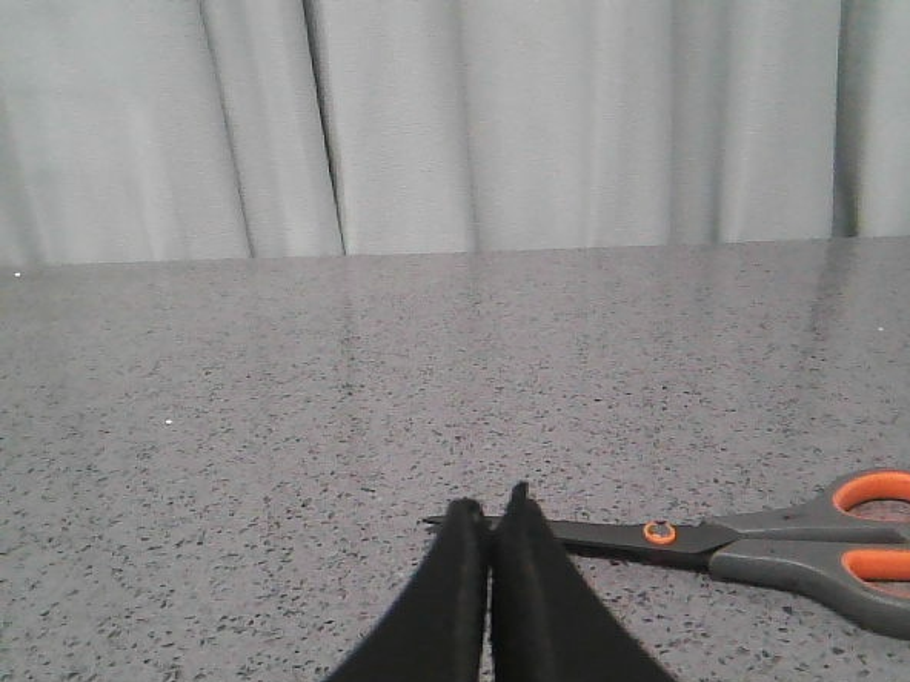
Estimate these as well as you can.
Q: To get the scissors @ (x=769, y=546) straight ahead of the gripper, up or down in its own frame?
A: Move the gripper down.
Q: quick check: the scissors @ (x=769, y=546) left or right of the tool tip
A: From what I can see, right.
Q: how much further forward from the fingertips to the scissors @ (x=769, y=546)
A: 10.5 cm.
